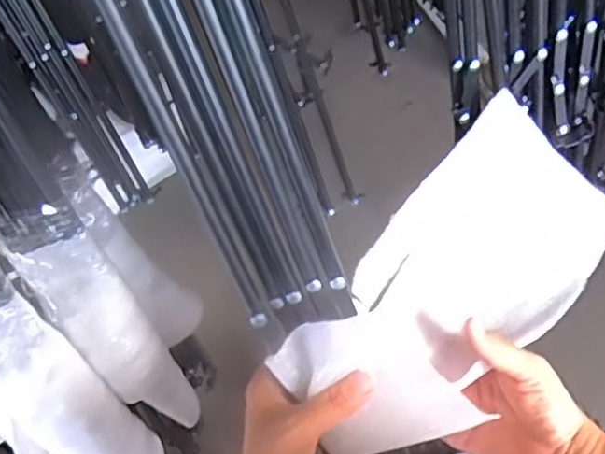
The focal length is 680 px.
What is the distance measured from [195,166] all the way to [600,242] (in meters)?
0.506

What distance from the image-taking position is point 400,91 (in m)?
1.295

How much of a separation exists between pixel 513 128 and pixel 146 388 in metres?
0.328

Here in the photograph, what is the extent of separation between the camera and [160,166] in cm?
82.7

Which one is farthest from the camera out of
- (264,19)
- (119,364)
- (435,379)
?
(264,19)

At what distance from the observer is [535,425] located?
0.400 metres

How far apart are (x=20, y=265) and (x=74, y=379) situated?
9.0 cm

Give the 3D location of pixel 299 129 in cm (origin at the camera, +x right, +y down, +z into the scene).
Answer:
(-0.3, -11.4, 80.5)

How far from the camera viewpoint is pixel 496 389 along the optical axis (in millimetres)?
429

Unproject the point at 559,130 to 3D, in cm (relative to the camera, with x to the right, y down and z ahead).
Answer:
(20.4, -7.7, 53.1)

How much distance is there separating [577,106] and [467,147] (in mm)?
153

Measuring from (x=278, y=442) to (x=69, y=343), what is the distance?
18.7cm

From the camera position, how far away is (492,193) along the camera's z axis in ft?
1.492

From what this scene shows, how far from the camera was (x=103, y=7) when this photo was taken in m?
0.747

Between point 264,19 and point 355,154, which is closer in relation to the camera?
point 264,19

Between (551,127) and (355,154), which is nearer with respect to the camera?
(551,127)

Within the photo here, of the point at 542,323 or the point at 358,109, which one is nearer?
the point at 542,323

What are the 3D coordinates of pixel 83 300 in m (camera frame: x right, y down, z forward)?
(-0.150, 0.050, 0.480)

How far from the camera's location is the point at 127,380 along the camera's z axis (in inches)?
20.13

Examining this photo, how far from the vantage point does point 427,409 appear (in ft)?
1.272

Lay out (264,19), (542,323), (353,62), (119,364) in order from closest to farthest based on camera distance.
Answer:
(542,323)
(119,364)
(264,19)
(353,62)

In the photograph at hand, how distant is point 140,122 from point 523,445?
572 mm

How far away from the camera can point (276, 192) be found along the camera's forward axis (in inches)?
33.38
